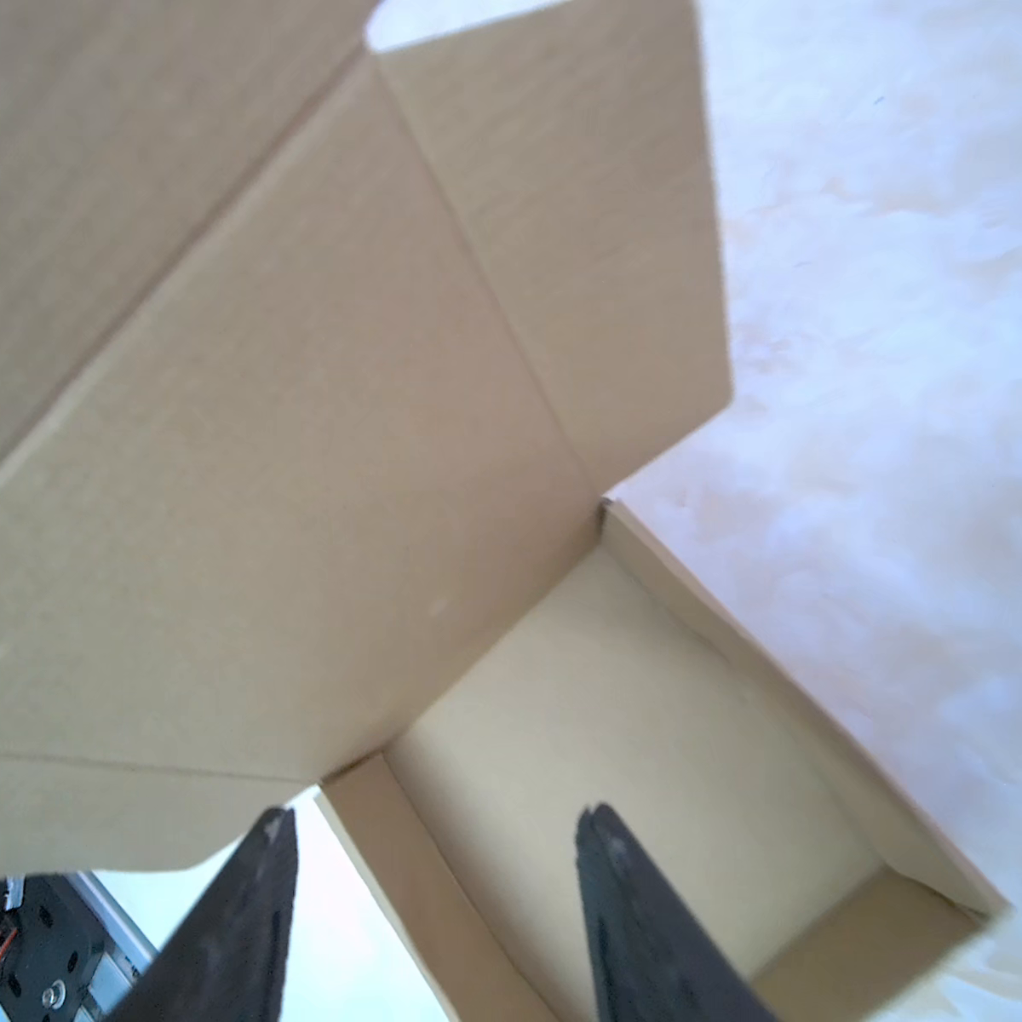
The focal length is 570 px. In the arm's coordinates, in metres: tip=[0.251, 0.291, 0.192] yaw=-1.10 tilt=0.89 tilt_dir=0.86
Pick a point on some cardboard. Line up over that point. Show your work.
Cardboard: pixel (133, 423)
Spot straight below the gripper: (601, 770)
Gap right in the image ≈ -0.029 m
Gap up in the image ≈ 0.057 m
Image right, in the arm's axes = (cos(yaw), sin(yaw)) = (cos(-1.10), sin(-1.10)) = (0.454, -0.891)
Image up, in the arm's axes = (-sin(yaw), cos(yaw)) = (0.891, 0.454)
Move = gap right × image right + gap up × image up = -0.029 × (0.454, -0.891) + 0.057 × (0.891, 0.454) = (0.038, 0.052) m
Goal = tip + move = (0.251, 0.291) + (0.038, 0.052) = (0.289, 0.343) m
Distance to move = √(0.038² + 0.052²) = 0.064 m
Already lined up (within 0.02 m)? 0.064 ≥ 0.02, so no
